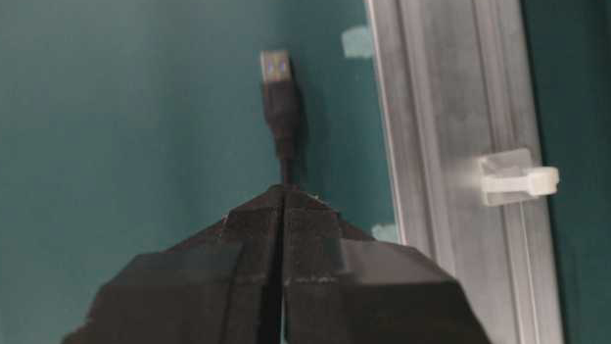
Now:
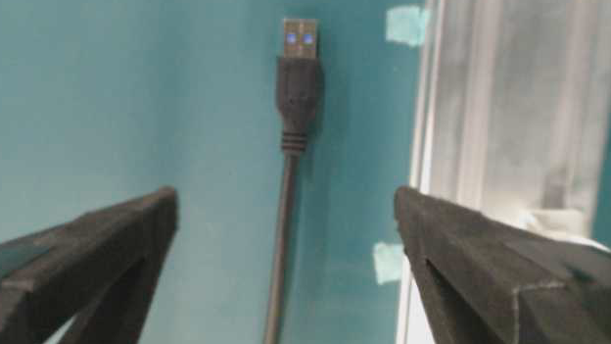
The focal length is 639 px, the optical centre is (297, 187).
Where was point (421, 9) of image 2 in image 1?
[367, 26]
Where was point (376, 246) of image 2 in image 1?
[373, 229]
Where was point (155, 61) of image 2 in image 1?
[170, 107]
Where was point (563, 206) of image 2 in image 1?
[512, 147]
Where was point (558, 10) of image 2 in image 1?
out of view
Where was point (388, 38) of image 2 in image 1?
[347, 55]
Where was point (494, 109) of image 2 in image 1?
[433, 79]
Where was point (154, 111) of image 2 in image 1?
[174, 147]
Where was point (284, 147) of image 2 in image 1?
[278, 152]
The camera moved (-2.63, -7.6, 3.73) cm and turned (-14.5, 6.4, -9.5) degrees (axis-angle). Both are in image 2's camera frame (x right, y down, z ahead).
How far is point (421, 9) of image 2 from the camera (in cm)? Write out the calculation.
In image 1: (367, 26)
Lens distortion: small
Corrected for the turn = (367, 26) rotated by (14.5, -6.4, 9.5) degrees = (341, -149)
Disparity in y = -149 − 9 = -158 px
Pixels from centre = -149 − 187 = -336 px
Depth = (focal length × move down − pixels from centre × move ahead) / disparity = (639 × (-7.6) − (-336) × 3.73) / (-158) = (-4856.4 − (-1253.28)) / (-158) = -3603.12 / (-158) = 22.8 cm
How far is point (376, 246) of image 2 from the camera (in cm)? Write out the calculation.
In image 1: (373, 229)
Lens distortion: small
Corrected for the turn = (373, 229) rotated by (14.5, -6.4, 9.5) degrees = (307, 73)
Disparity in y = 73 − 246 = -173 px
Pixels from centre = 73 − 187 = -114 px
Depth = (focal length × move down − pixels from centre × move ahead) / disparity = (639 × (-7.6) − (-114) × 3.73) / (-173) = (-4856.4 − (-425.22)) / (-173) = -4431.18 / (-173) = 25.6 cm
